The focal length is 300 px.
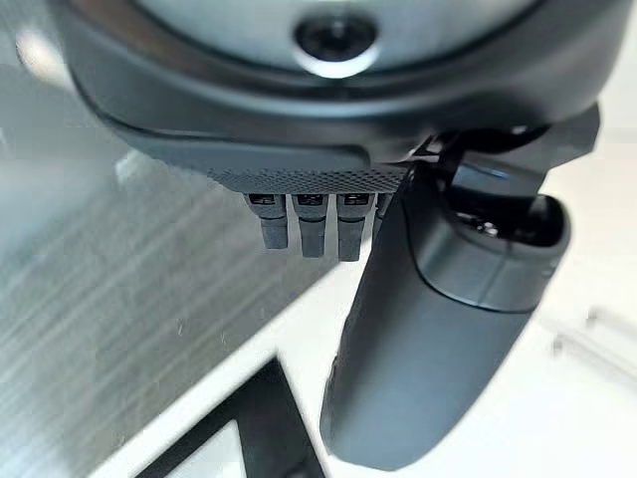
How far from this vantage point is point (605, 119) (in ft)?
1.863

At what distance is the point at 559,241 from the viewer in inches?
2.09

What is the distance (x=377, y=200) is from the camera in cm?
14.2

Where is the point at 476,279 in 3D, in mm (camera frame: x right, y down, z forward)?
(25, 5, 53)

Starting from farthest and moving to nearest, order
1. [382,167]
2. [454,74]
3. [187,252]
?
[187,252] → [382,167] → [454,74]

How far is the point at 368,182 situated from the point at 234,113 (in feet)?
0.169

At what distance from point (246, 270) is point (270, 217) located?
629mm

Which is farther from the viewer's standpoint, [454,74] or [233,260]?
[233,260]

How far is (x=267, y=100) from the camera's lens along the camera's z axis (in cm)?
4.9

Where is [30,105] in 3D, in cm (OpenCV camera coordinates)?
(-43.5, -21.0, 42.8)

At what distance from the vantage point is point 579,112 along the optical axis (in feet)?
0.177

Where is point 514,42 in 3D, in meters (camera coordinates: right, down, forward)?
(0.025, -0.029, 0.043)

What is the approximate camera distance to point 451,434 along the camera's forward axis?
1.433 feet

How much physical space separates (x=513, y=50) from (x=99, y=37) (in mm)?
59

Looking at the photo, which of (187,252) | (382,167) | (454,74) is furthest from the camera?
(187,252)

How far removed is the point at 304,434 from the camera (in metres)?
0.569

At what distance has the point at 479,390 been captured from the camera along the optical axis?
0.219 ft

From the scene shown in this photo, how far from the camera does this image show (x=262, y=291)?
0.794 metres

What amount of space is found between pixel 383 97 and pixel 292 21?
0.055 ft

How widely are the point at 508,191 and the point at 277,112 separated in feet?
0.145

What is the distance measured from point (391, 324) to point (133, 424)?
107.1cm

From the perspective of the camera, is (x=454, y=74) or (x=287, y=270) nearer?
(x=454, y=74)
